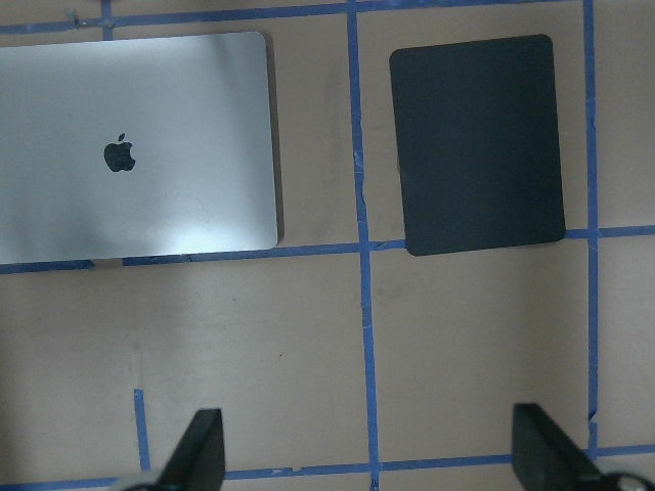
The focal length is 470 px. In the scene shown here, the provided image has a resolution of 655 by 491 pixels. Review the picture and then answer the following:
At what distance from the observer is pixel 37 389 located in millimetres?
503

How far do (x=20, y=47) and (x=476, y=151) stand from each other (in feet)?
1.532

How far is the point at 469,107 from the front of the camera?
0.478m

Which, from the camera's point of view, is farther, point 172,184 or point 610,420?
point 610,420

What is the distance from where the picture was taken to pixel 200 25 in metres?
0.470

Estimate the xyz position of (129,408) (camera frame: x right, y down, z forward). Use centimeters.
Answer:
(-21.9, 17.8, 50.6)

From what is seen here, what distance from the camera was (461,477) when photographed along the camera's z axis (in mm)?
516

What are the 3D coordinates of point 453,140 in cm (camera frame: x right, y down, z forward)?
(12.2, -10.3, 48.0)

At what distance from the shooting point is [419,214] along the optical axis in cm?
48.8

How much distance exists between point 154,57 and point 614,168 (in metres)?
0.481

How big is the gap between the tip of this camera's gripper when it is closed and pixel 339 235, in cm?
33.8

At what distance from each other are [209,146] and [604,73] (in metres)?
0.407

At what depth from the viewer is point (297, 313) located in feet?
1.633

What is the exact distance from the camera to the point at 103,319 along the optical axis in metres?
0.497

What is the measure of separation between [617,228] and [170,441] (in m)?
0.526

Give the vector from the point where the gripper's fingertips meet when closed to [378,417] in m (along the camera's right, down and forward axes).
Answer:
(0.037, 0.129, 0.349)

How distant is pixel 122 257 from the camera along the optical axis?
1.591 feet

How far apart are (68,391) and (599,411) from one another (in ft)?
1.879

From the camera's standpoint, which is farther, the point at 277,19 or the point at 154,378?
the point at 154,378

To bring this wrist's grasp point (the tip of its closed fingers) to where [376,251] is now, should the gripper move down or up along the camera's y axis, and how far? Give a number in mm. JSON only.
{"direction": "up", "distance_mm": 51}

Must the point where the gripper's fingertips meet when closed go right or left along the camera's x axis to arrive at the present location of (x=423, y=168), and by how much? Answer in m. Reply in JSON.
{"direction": "right", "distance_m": 0.081}

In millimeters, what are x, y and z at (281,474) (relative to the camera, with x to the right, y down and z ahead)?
(-56, 252, 514)

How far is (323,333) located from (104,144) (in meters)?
0.295

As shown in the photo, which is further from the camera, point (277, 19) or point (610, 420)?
point (610, 420)

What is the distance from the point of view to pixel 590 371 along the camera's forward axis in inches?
19.98
